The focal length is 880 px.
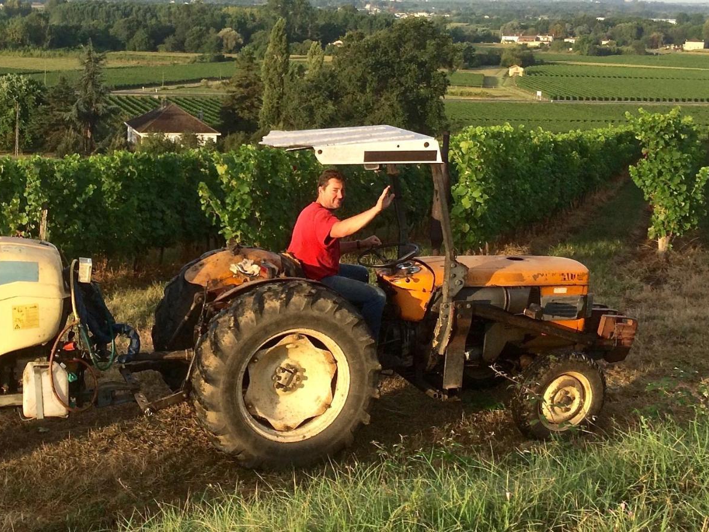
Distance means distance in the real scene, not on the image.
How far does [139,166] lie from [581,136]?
43.9 feet

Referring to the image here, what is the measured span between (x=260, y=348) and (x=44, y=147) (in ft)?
190

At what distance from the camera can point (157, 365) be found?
5.22 m

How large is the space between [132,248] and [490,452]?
23.4 ft

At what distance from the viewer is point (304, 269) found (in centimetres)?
528

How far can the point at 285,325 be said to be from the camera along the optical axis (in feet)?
15.2

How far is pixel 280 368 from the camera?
193 inches

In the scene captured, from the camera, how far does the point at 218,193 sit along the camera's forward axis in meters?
11.7

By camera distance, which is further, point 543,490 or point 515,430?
point 515,430

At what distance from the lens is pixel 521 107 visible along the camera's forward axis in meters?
73.9

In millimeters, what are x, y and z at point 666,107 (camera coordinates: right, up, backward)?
(25105, 12734, -70584)

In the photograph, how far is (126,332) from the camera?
16.8ft

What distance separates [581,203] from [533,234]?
546 centimetres

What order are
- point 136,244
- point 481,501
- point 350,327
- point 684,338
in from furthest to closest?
1. point 136,244
2. point 684,338
3. point 350,327
4. point 481,501

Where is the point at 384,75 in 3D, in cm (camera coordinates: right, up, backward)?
(173, 1111, -5102)

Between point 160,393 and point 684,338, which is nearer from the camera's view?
point 160,393

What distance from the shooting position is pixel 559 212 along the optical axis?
18.9m

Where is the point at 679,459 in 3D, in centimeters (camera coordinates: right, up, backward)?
(157, -93, -424)

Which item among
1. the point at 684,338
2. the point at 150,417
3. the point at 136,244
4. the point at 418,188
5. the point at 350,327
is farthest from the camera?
the point at 418,188

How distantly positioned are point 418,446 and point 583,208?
16.8 meters

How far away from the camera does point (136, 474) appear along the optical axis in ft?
15.8

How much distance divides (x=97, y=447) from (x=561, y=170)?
1469cm
